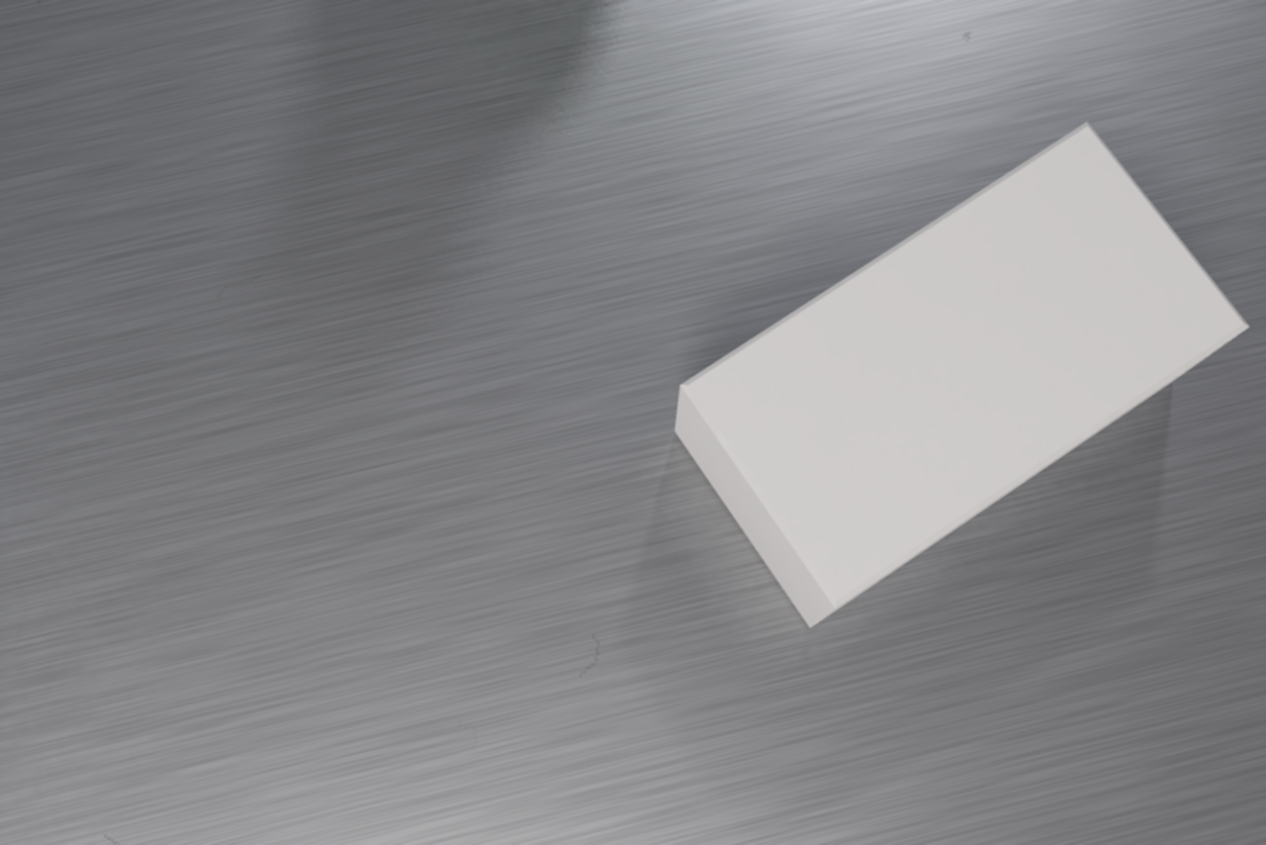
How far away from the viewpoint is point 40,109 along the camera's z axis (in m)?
0.26

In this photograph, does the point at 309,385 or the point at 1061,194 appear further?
the point at 309,385

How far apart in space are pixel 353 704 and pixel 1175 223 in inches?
6.29

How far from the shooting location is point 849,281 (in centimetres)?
21.7

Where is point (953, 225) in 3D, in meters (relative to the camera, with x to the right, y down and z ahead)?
(0.048, -0.029, 0.219)

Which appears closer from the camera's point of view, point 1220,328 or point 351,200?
point 1220,328

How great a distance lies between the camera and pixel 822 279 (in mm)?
250

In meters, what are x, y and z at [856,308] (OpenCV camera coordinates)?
(0.033, -0.017, 0.216)

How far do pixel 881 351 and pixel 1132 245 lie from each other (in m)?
0.04

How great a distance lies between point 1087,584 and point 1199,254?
6.1cm

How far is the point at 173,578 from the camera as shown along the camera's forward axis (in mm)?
239

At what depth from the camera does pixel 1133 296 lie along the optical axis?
216mm

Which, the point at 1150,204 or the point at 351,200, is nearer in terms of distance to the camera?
the point at 1150,204

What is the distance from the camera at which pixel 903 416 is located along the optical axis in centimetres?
21.2

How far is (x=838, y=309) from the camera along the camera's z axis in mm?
216

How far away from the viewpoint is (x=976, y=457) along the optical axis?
211 millimetres

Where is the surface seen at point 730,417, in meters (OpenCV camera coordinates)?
(0.014, -0.001, 0.212)

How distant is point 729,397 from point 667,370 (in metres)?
0.04

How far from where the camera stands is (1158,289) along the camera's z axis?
0.709 ft
